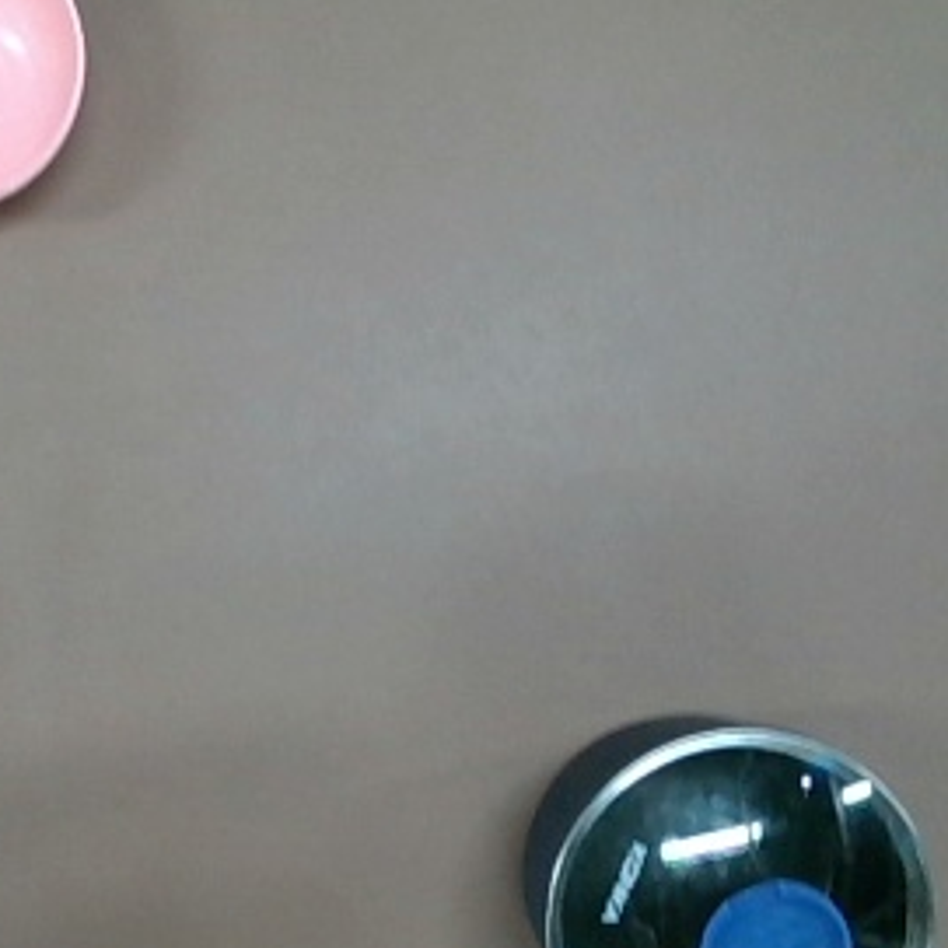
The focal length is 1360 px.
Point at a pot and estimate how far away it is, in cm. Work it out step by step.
Location: (736, 914)
Endpoints: (529, 918), (932, 918)
Apparent span = 932 − 529 = 403 px
True span ≈ 17.3 cm
Distance = focal length × true span ÷ apparent span = 1360 × 17.3 ÷ 403 = 58.4 cm
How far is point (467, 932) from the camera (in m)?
0.679
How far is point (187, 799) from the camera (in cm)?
67.4
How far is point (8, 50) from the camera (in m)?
0.643
